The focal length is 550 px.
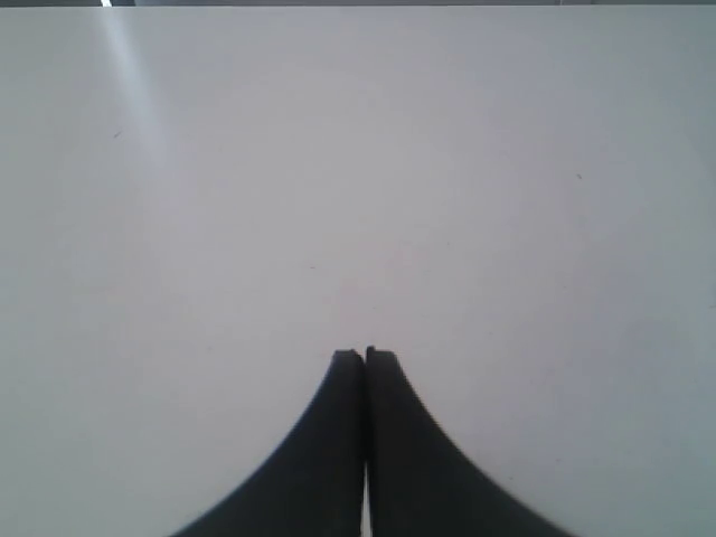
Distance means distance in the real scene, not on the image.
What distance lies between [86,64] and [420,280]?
443mm

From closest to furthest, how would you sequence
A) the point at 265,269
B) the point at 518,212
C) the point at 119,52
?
the point at 265,269 < the point at 518,212 < the point at 119,52

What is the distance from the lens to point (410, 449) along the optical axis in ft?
0.258

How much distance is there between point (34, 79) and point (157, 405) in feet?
1.389

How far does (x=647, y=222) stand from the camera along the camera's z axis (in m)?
0.358

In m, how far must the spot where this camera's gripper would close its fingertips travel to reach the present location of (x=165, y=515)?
0.152

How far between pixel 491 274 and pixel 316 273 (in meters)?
0.103

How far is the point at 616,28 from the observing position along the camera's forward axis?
60.3 centimetres

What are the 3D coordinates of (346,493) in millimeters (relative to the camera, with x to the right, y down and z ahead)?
(-1, 31, 68)

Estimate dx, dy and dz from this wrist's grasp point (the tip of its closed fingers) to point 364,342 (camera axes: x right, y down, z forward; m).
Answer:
(0.002, 0.020, 0.167)

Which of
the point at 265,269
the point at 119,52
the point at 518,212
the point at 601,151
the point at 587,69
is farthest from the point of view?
the point at 119,52

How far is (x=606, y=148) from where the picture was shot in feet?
1.392

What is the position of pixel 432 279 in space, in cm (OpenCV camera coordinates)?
(4.4, 2.1, 32.1)

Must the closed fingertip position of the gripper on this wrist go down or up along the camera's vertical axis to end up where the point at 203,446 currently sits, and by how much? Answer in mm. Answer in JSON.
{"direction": "down", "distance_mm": 58}

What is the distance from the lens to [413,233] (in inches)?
13.91

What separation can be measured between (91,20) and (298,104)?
13.40 inches

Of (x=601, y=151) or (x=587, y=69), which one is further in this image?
(x=587, y=69)

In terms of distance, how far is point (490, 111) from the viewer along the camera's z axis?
47.4 cm

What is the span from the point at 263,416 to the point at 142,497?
0.058 metres

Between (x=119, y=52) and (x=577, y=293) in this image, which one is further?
(x=119, y=52)

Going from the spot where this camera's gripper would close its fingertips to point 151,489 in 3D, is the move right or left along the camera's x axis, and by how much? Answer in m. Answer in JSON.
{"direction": "left", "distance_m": 0.087}

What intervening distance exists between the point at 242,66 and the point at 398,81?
16.0 cm

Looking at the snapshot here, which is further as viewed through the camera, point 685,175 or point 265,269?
point 685,175

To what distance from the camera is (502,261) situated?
0.332 meters

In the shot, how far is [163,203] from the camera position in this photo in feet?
1.262

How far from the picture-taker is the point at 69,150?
0.438 meters

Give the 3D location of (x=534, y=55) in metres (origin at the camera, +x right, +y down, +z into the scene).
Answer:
(0.178, -0.189, 0.556)
